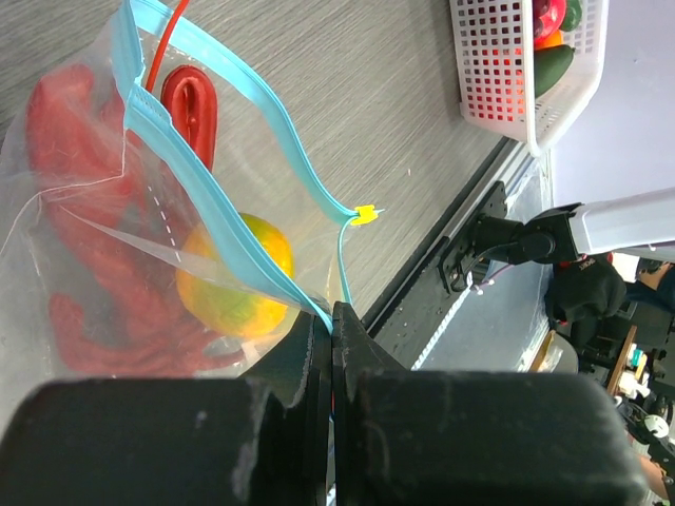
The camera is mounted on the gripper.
The front-to-back separation from pixel x=145, y=206 back to pixel x=596, y=56 is 0.303 m.
The Euclidean distance from pixel x=17, y=390 to pixel x=35, y=222 measures 0.104 m.
The direct distance between pixel x=521, y=167 and the red lobster @ x=74, y=211 works out to 0.676 m.
